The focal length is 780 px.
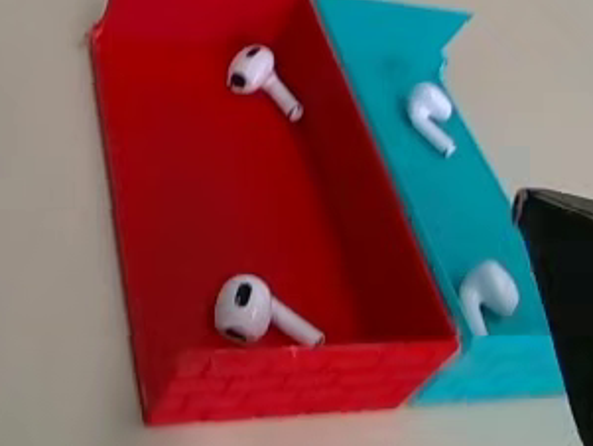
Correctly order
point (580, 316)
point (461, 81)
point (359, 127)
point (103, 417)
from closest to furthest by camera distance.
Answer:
1. point (580, 316)
2. point (103, 417)
3. point (359, 127)
4. point (461, 81)

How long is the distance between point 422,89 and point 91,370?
0.18 meters

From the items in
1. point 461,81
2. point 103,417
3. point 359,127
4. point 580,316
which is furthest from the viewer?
point 461,81

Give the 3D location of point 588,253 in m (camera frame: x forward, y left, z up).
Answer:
(0.089, -0.032, -0.003)

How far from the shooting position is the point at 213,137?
264mm

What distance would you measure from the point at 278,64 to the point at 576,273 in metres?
0.22

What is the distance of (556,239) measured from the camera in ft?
0.32

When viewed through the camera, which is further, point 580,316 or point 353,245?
point 353,245

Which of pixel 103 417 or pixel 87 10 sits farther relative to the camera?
pixel 87 10

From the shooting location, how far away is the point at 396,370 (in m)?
0.20

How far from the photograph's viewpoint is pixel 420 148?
0.30 metres

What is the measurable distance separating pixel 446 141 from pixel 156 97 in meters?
0.11

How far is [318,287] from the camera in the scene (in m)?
0.24

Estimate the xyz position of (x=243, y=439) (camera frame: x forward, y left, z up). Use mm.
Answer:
(202, 14, -55)

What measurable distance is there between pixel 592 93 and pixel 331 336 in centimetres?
22.7

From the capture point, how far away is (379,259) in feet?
0.77

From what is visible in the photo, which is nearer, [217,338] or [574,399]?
[574,399]

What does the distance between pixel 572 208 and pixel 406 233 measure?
0.442ft

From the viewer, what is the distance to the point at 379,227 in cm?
23.8

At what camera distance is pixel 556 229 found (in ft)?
0.32

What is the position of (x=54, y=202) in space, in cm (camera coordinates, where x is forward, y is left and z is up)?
(22.5, 7.2, 0.6)

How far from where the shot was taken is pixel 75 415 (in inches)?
7.41

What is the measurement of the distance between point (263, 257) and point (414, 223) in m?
0.05
